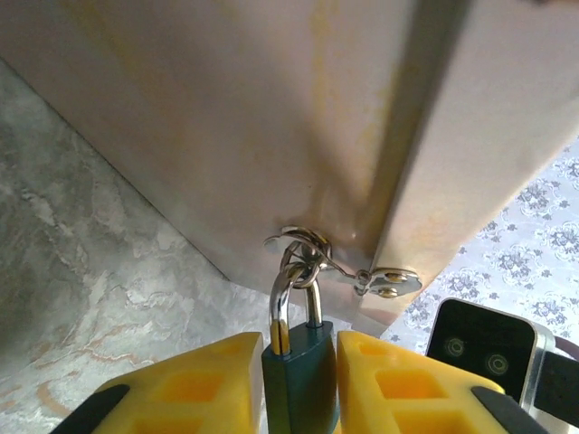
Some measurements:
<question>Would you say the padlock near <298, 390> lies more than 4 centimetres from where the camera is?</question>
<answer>Yes.</answer>
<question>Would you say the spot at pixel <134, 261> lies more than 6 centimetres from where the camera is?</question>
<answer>Yes.</answer>
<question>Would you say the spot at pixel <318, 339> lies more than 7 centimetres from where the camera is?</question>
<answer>Yes.</answer>
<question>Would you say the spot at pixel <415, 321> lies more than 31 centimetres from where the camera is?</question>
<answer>Yes.</answer>
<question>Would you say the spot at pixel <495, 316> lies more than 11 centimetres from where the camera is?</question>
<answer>Yes.</answer>
